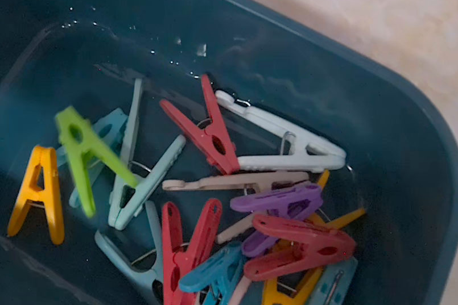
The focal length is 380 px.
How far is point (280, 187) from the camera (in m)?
0.210
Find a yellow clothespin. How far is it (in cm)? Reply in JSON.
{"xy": [42, 170], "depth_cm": 20.8}
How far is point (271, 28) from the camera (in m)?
0.173
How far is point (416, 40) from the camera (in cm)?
24.0
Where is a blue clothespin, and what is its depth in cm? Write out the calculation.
Position in the image: (217, 274)
Edges: (184, 275), (231, 296)
Apparent size = √((231 − 184)² + (296 − 275)²) = 51 px
True size ≈ 2.6 cm
Depth = focal length × true size / apparent size = 380 × 2.6 / 51 = 19.4 cm
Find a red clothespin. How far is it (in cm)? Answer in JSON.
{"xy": [213, 138], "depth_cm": 21.5}
